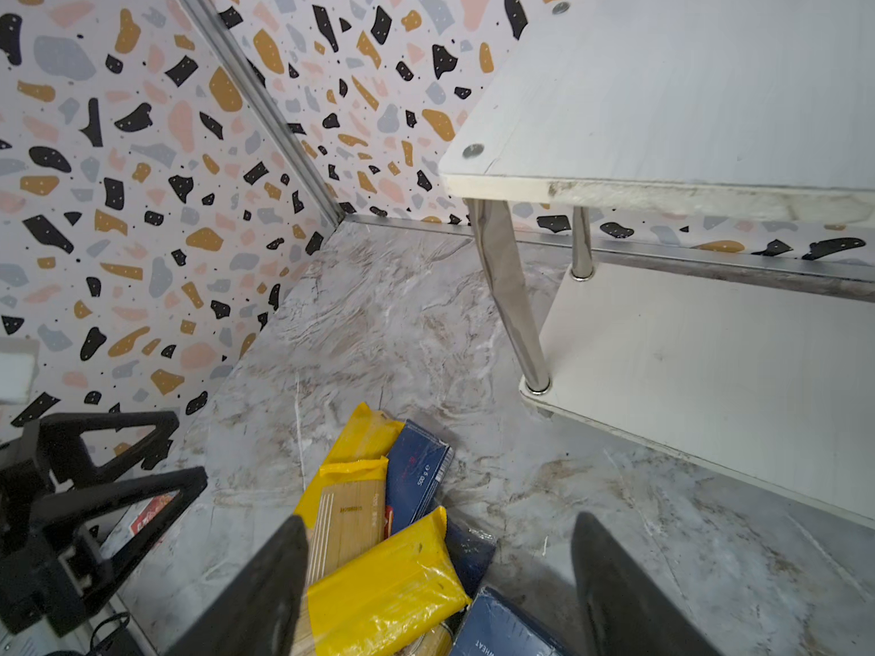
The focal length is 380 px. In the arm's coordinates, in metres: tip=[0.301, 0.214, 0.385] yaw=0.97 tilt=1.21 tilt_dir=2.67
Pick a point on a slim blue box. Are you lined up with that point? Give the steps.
Slim blue box: at (416, 473)
Going straight down, the gripper lands at: (568, 641)
Error right in the image ≈ -0.144 m
Error up in the image ≈ 0.148 m
Image right, in the arm's axes = (cos(yaw), sin(yaw)) = (cos(0.97), sin(0.97)) = (0.565, 0.825)
Image up, in the arm's axes = (-sin(yaw), cos(yaw)) = (-0.825, 0.565)
Move = error right × image right + error up × image up = -0.144 × (0.565, 0.825) + 0.148 × (-0.825, 0.565) = (-0.203, -0.035) m
New position = tip + move = (0.301, 0.214) + (-0.203, -0.035) = (0.098, 0.179) m
Length of the move = √((-0.203)² + (-0.035)²) = 0.206 m
Lined up (within 0.02 m)? 0.206 ≥ 0.02, so no
